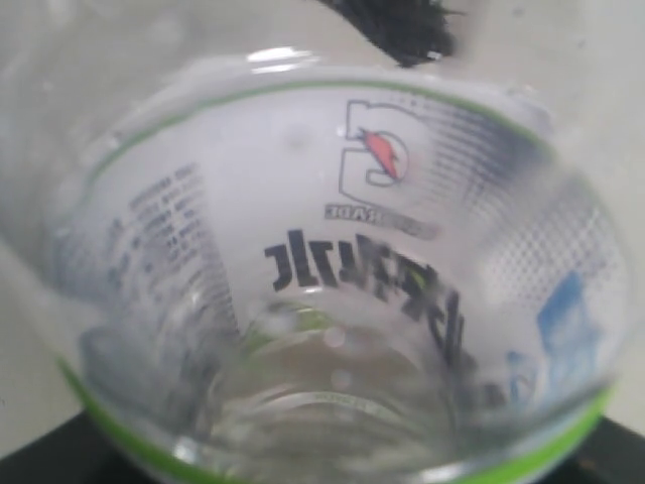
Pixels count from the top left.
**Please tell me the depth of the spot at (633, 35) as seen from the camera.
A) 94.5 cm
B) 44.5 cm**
B)

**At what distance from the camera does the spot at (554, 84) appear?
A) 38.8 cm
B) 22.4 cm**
A)

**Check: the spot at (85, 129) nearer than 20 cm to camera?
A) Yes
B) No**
B)

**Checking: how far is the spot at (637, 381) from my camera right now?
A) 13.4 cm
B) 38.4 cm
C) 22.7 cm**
C)

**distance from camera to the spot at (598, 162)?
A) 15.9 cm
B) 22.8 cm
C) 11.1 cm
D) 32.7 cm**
D)

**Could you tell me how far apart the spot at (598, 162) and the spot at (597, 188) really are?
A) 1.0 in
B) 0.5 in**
A)

